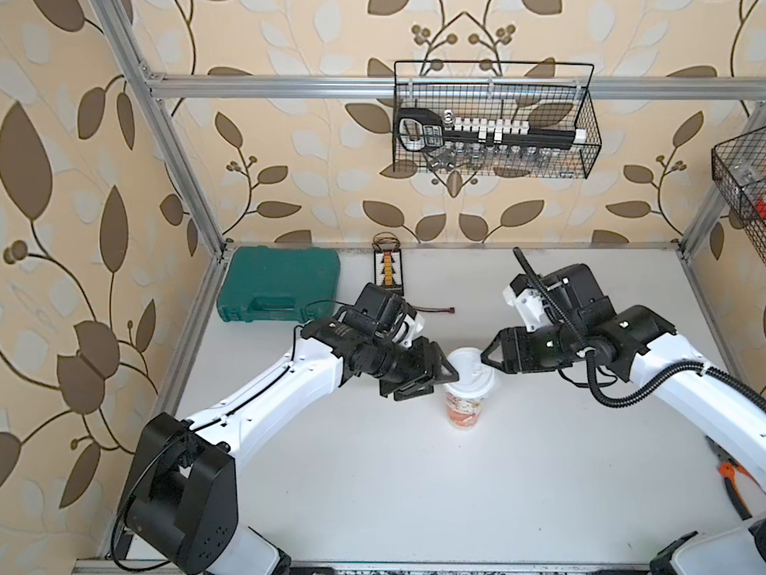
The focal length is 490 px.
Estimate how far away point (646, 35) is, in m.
0.883
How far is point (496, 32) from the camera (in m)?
0.880
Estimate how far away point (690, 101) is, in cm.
98.4
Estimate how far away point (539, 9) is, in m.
0.852
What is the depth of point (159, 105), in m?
0.970
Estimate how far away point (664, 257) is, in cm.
123.6
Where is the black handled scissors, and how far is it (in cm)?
(426, 117), 81.8 cm
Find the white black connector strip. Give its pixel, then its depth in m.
(470, 127), 0.831 m
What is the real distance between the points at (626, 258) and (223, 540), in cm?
108.1
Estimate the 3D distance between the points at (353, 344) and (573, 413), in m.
0.528
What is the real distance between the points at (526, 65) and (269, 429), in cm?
79.0
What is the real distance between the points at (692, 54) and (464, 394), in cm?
74.8
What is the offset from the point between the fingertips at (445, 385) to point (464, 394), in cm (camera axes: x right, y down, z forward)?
3.0, 1.3, -1.3
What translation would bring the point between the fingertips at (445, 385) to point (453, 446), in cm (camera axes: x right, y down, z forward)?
2.0, 13.3, 10.6
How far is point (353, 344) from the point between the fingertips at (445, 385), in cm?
25.7
